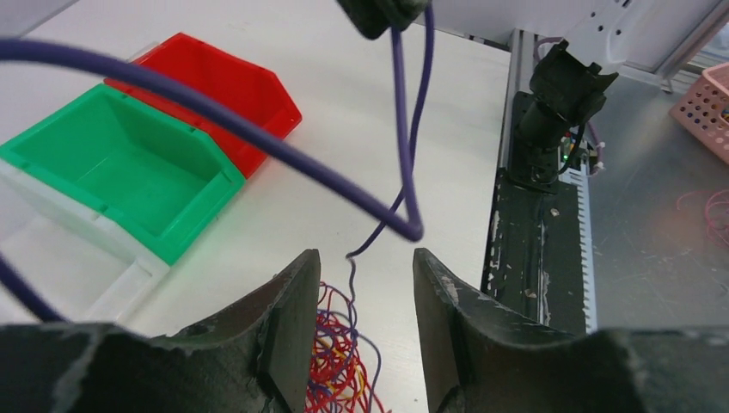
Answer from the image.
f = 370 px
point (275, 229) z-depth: 16.5 inches
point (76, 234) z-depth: 15.0 inches
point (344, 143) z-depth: 19.9 inches
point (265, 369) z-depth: 2.7 inches
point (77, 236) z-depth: 15.0 inches
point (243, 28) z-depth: 24.1 inches
